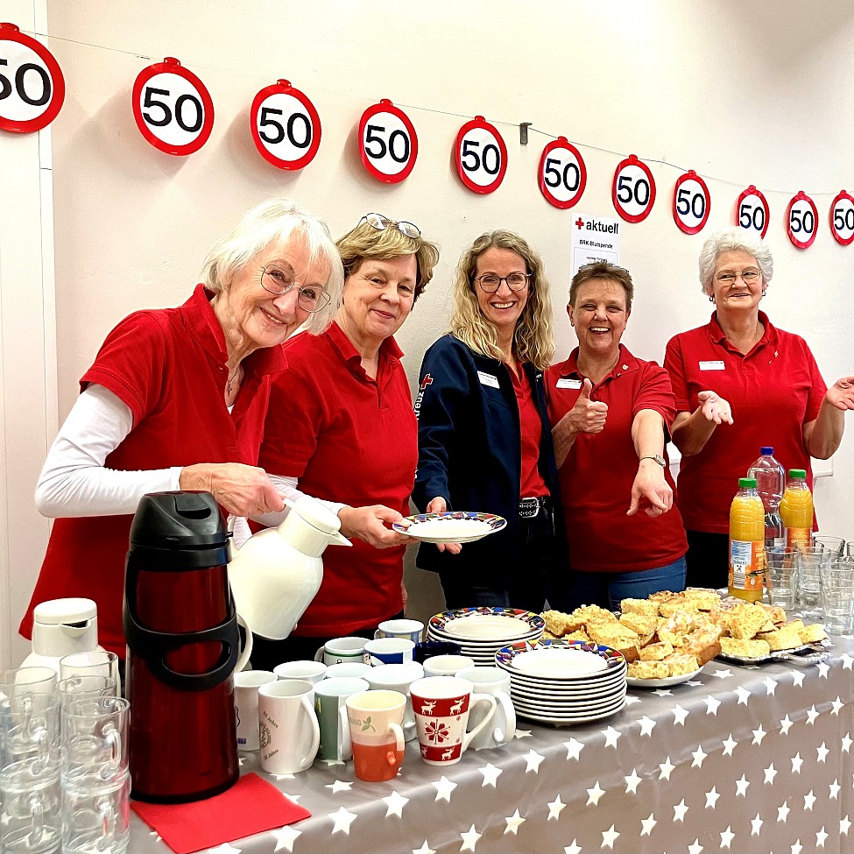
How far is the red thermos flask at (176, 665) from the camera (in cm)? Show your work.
Edge pixels: (182, 491), (182, 802)
Actual size ≈ 38.8 cm
Size in the image = 802 − 491 = 311 px
Focal length ≈ 810 px
Depth = focal length × actual size ÷ size in the image = 810 × 38.8 ÷ 311 = 101.1 cm
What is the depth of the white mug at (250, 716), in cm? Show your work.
Edge pixels: (256, 670), (251, 752)
Actual size ≈ 11.6 cm
Size in the image = √((256 − 251)² + (752 − 670)²) = 82 px
Depth = focal length × actual size ÷ size in the image = 810 × 11.6 ÷ 82 = 114.6 cm
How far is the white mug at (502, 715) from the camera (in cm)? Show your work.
Edge pixels: (476, 666), (494, 748)
Actual size ≈ 12.2 cm
Size in the image = √((494 − 476)² + (748 − 666)²) = 84 px
Depth = focal length × actual size ÷ size in the image = 810 × 12.2 ÷ 84 = 117.6 cm
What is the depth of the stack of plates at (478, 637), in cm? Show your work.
Edge pixels: (425, 637), (541, 637)
Actual size ≈ 22.2 cm
Size in the image = 541 − 425 = 116 px
Depth = focal length × actual size ÷ size in the image = 810 × 22.2 ÷ 116 = 155.0 cm
